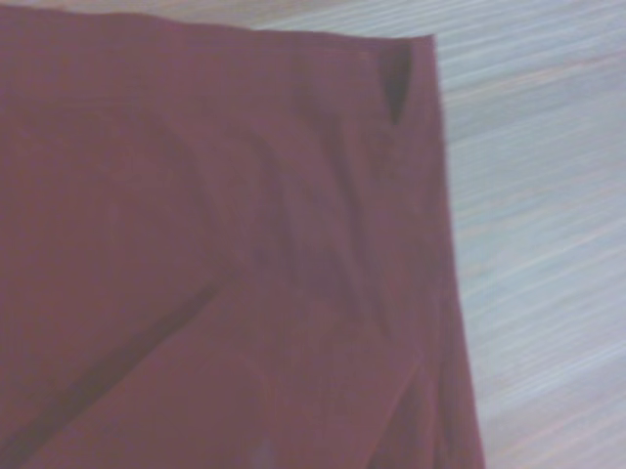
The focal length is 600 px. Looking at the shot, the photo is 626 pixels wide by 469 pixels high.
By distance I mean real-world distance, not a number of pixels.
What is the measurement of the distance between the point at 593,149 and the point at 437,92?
0.067 metres

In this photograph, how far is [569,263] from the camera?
230mm

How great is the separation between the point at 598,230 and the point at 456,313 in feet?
0.220

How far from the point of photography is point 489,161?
0.751 ft

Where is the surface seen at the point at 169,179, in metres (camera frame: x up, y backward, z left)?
(0.021, -0.214, 0.050)

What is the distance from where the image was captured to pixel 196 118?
21.6 cm

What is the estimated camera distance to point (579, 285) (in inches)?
9.06

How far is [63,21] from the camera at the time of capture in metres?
0.211

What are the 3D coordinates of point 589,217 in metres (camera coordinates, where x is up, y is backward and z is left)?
(0.008, -0.234, -0.107)

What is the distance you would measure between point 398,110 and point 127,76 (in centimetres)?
9.8

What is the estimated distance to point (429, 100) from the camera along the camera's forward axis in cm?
22.7

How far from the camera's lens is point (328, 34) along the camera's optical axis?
0.224m

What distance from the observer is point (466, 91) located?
0.231 meters

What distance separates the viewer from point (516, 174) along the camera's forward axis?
23.0 cm

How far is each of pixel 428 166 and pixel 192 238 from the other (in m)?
0.091

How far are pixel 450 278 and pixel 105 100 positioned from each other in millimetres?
139

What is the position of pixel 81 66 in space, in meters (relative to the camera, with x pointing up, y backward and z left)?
(0.059, -0.210, 0.079)

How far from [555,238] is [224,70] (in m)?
0.138
